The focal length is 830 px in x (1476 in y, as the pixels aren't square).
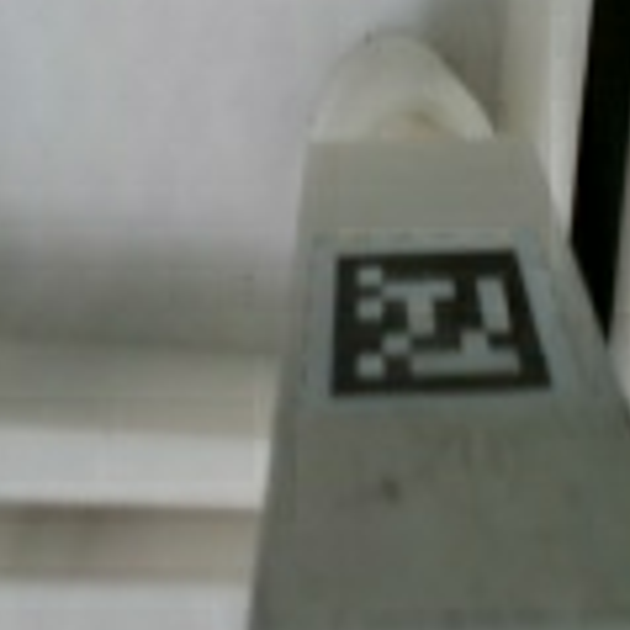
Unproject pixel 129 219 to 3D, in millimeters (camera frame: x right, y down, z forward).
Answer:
(-33, -10, 155)

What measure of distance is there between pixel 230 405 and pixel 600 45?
7.8 centimetres

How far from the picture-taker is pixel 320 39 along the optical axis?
151 mm

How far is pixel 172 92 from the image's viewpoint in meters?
0.152

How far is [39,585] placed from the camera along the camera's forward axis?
0.138 m

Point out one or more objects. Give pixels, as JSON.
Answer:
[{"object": "leg", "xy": [452, 569]}]

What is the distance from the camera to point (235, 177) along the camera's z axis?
15.5 centimetres

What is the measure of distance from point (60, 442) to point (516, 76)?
8.7cm

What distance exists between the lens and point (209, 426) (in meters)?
0.142

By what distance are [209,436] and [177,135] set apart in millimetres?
33

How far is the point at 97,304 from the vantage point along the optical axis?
157 millimetres

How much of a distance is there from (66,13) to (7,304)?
0.104ft

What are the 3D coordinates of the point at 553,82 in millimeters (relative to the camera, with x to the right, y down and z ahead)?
(42, -23, 145)

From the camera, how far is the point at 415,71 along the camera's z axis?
0.146 metres

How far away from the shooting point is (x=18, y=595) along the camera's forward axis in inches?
5.43
